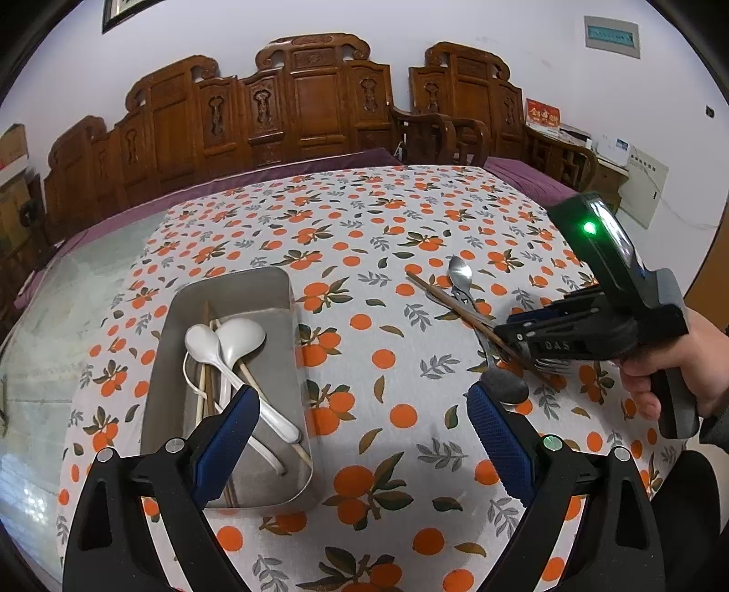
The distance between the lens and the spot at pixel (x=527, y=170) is 1053 mm.
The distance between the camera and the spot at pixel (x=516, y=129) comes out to 1182 mm.
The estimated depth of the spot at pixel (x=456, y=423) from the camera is 200 mm.
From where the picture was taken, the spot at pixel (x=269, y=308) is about 287 mm away.
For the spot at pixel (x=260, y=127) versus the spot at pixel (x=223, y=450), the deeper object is the spot at pixel (x=260, y=127).
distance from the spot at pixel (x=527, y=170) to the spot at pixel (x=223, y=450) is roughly 1466 mm
